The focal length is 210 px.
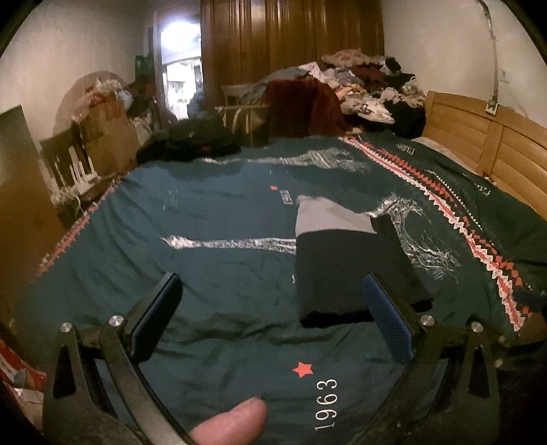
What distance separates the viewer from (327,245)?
1.362ft

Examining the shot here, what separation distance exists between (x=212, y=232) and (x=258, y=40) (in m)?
1.952

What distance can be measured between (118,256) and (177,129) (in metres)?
0.765

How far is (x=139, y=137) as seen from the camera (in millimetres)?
1541

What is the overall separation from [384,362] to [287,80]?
1615mm

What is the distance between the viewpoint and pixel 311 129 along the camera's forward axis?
141.7 cm

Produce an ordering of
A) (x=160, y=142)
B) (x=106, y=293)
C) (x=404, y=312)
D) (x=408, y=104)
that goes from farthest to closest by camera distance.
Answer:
(x=408, y=104)
(x=160, y=142)
(x=106, y=293)
(x=404, y=312)

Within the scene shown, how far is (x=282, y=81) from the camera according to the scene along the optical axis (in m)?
1.296

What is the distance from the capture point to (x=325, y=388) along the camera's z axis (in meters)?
0.210

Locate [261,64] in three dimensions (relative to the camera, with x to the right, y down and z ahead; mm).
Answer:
(-87, -1445, 1590)

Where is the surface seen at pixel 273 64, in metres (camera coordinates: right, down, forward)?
(0.026, -1.441, 1.593)

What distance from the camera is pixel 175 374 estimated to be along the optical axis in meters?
0.215

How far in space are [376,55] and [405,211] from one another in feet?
6.281

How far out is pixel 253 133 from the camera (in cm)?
107.0

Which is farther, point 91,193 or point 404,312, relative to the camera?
point 91,193

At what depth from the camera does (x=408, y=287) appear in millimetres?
318

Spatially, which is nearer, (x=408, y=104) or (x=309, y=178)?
(x=309, y=178)
